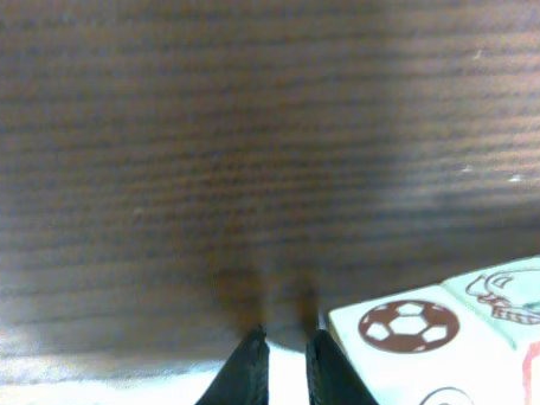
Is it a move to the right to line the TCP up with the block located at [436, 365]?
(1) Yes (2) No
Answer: 1
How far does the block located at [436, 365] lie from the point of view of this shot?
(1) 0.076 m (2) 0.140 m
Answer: 1
